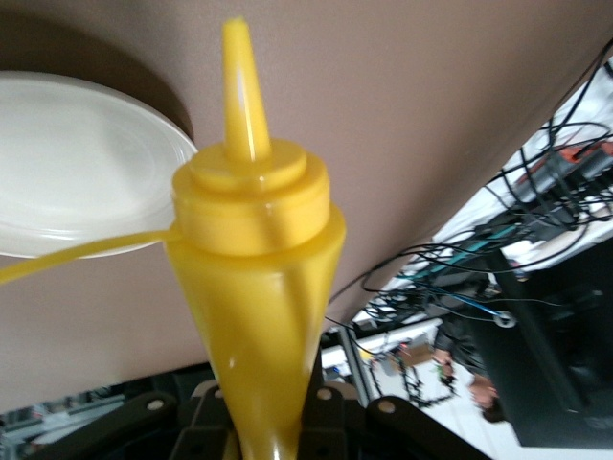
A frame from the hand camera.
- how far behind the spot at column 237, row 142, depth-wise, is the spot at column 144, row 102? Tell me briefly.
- Approximately 17.0 cm.
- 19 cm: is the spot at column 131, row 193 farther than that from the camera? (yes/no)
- Yes.
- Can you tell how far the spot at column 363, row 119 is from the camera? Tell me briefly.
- Depth: 33.6 cm.
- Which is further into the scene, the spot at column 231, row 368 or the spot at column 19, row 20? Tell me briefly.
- The spot at column 19, row 20 lies farther out.
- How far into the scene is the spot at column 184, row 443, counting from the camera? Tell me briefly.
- 9.0 cm, roughly.
